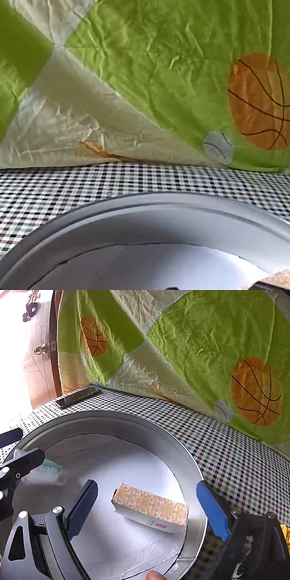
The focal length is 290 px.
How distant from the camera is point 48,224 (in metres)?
0.21

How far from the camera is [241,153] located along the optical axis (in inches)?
18.93

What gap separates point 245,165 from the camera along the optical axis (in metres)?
0.49

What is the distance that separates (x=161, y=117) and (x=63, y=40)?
0.612 ft

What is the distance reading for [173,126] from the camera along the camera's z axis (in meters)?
0.46

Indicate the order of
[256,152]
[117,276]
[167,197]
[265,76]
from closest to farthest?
[117,276]
[167,197]
[265,76]
[256,152]

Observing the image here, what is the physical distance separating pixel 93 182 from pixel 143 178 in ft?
0.25

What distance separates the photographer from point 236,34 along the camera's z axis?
39.3cm

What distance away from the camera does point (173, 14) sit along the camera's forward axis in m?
0.38

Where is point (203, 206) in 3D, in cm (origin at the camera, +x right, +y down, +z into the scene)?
(5.5, 5.5, 25.8)

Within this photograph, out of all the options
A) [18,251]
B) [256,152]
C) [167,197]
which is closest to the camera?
[18,251]

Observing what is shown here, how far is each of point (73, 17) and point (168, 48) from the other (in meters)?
0.14

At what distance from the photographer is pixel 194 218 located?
26.3 centimetres

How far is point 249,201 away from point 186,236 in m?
0.17

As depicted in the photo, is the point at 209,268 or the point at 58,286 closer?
the point at 58,286

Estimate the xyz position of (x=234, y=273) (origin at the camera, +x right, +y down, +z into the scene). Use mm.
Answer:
(90, 114, 240)

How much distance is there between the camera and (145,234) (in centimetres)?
26.5

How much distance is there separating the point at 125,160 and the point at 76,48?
19.9 centimetres

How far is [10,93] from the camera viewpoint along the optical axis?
1.283 ft

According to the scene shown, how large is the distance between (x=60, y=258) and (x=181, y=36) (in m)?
0.33

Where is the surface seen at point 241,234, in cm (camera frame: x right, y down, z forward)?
(9.7, 8.0, 25.5)

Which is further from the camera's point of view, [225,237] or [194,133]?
[194,133]

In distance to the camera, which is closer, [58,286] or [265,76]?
[58,286]
